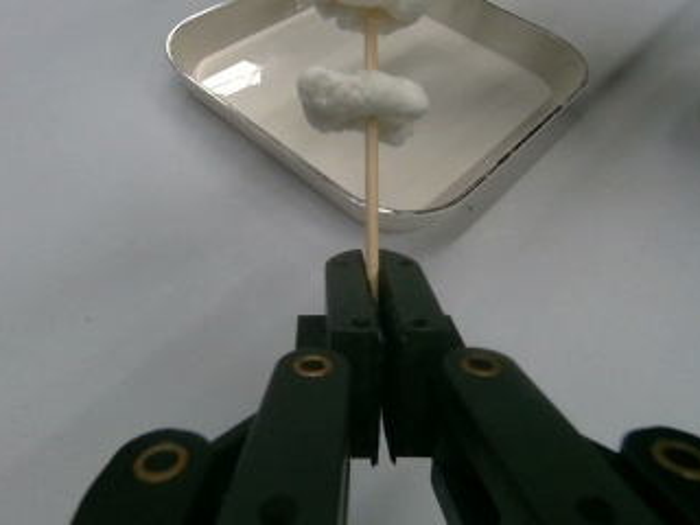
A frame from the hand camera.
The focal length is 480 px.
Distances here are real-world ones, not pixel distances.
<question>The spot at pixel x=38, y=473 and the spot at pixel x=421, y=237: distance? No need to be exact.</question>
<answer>140 mm</answer>
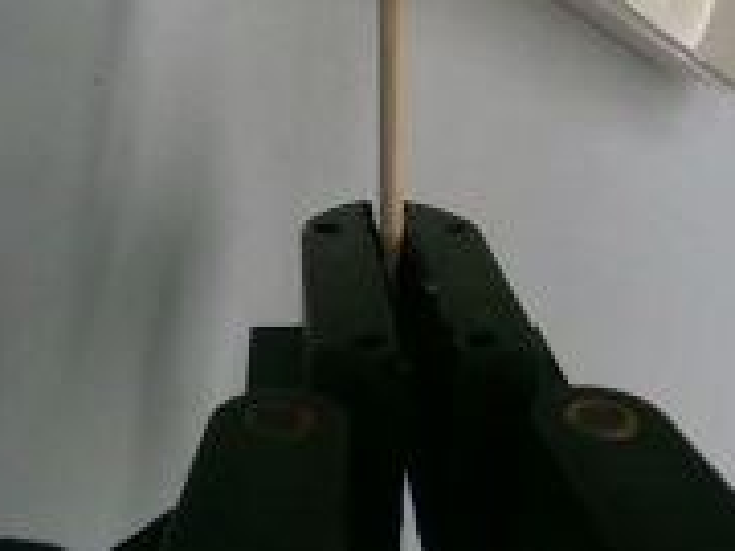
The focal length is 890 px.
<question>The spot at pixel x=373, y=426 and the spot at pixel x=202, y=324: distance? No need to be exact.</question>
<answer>55 mm</answer>
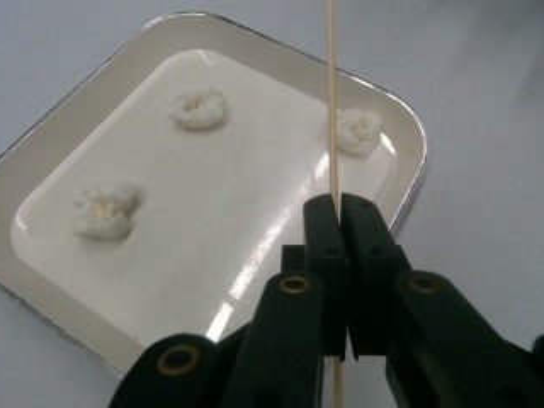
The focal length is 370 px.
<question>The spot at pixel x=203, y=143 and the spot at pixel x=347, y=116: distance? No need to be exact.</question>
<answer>68 mm</answer>
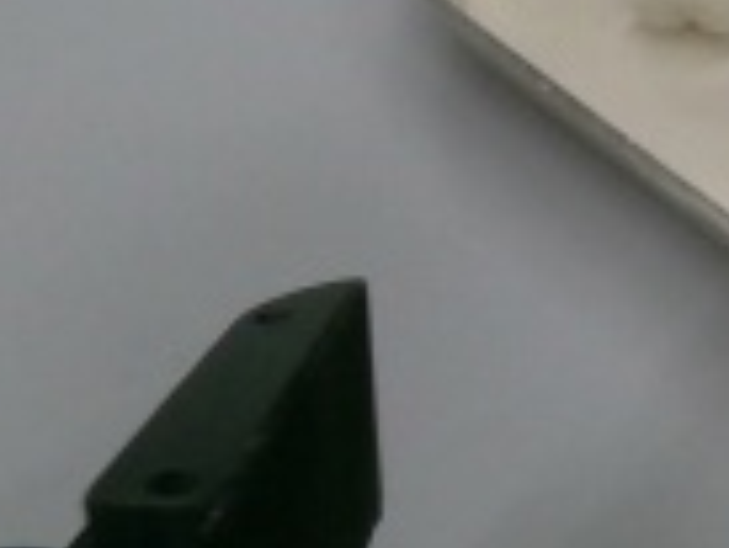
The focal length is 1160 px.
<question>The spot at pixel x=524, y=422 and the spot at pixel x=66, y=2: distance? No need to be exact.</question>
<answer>118 mm</answer>
